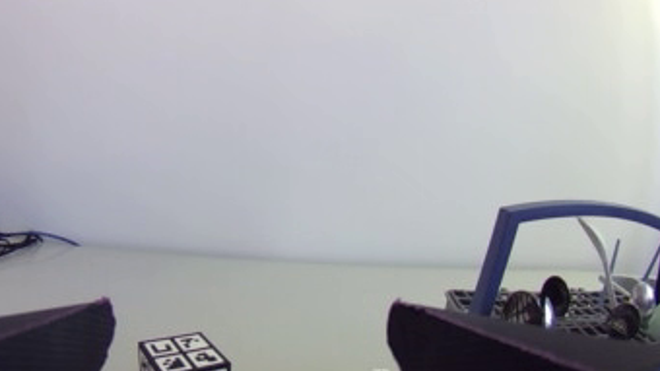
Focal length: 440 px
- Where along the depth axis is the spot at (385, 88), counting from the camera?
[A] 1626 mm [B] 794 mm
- [B] 794 mm
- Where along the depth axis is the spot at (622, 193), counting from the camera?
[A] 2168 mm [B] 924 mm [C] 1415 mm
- [B] 924 mm
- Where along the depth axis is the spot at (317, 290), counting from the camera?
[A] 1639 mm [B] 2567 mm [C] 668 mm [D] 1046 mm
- [C] 668 mm
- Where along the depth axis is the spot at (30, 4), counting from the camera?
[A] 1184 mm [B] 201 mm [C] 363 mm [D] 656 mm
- [D] 656 mm
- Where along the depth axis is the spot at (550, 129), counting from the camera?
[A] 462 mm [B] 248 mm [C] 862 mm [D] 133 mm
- [C] 862 mm
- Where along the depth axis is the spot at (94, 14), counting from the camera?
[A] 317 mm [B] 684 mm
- [B] 684 mm
